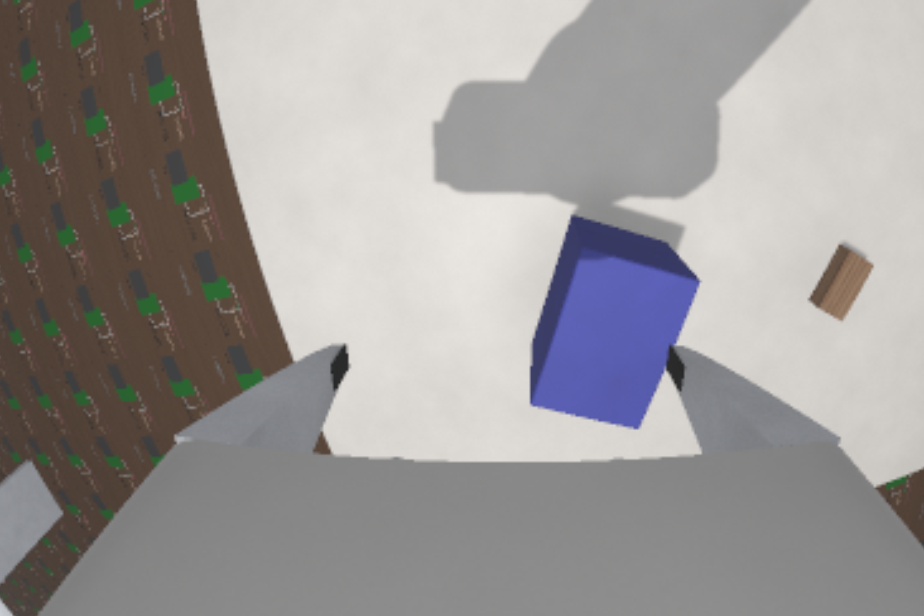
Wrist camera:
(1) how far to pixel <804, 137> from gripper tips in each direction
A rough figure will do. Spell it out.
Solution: one hundred eighty-one millimetres right; sixty-one millimetres up; one hundred sixty-two millimetres forward
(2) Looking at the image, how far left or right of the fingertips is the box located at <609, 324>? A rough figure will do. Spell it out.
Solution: forty-eight millimetres right
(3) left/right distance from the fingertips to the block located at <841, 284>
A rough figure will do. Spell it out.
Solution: two hundred fourteen millimetres right
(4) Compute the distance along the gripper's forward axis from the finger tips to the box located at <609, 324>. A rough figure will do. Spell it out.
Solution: ninety-six millimetres
